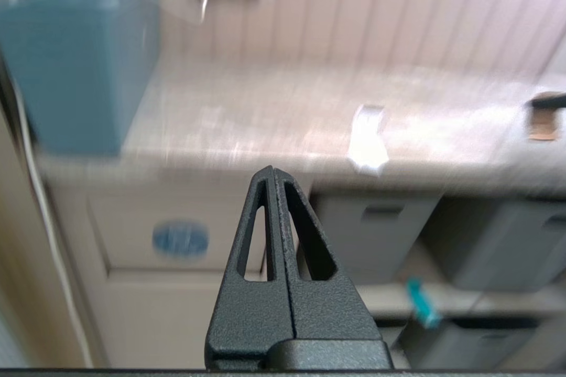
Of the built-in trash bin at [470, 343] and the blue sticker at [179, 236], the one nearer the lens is the blue sticker.
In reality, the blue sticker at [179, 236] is 10.0 centimeters wide.
